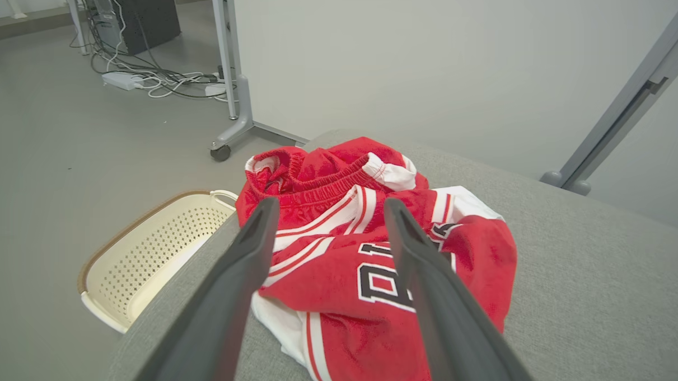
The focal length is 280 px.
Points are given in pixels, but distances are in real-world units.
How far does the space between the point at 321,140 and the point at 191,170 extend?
66.5 centimetres

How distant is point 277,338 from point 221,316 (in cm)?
18.2

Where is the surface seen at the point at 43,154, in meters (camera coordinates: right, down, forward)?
(-1.120, -0.138, 0.988)

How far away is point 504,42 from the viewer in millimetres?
578

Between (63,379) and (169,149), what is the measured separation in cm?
76.7

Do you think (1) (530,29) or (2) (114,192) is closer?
(1) (530,29)

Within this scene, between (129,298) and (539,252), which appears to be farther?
(129,298)

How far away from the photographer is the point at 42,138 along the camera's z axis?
1.055 meters

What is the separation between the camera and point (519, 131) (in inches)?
26.27

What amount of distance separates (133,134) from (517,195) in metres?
1.324

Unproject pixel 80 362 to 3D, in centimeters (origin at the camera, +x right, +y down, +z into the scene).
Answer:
(-50.7, 33.9, 51.1)

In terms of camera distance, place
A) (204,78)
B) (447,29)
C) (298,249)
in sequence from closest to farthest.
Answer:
1. (298,249)
2. (447,29)
3. (204,78)

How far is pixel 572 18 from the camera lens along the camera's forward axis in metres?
0.506

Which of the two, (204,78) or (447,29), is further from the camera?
(204,78)

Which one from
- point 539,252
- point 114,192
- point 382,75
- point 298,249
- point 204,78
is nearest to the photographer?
point 298,249

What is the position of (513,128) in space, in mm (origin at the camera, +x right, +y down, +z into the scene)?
(430, -153, 670)

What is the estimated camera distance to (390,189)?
272mm

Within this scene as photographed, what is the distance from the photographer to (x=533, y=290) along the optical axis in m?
0.270

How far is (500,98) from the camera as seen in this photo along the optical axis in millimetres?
643

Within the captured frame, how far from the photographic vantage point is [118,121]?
1.170m

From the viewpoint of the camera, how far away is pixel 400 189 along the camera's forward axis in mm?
272

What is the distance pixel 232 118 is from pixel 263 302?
3.726ft

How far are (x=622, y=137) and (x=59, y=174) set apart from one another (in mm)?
1637
